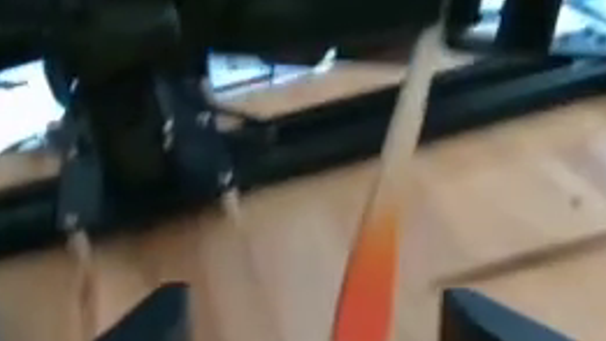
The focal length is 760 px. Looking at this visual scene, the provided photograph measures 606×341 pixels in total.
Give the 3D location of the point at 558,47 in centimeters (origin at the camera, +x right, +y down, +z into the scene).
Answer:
(20.4, -9.9, 62.0)

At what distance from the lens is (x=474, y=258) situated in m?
0.43

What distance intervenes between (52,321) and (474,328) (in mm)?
395

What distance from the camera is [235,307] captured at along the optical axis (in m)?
0.43

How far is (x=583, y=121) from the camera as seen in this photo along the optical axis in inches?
21.55

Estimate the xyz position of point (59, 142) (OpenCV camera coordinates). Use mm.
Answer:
(-208, -24, 633)

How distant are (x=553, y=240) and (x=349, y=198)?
13.5cm

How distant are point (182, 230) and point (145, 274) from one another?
1.89 inches

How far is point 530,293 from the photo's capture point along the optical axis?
0.40 metres

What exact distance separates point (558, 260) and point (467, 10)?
8.15 inches

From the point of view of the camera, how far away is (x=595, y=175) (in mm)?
486

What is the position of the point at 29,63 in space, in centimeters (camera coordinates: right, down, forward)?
(-30.8, -11.9, 83.1)

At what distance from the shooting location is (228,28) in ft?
0.60

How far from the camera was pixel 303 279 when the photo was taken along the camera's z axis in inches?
17.30

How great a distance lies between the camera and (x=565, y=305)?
38.7 centimetres

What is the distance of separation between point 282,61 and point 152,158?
34.7 cm

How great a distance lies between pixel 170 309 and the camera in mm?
92
